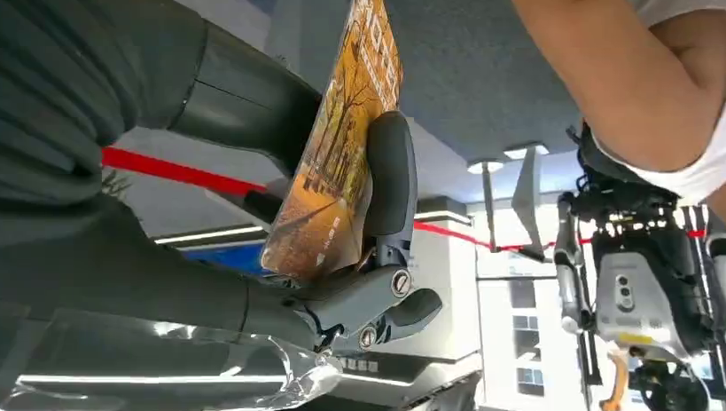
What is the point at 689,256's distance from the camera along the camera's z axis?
1.362 m

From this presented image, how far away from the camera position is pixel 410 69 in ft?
6.972

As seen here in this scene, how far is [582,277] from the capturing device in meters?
1.711

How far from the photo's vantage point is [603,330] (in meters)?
1.448
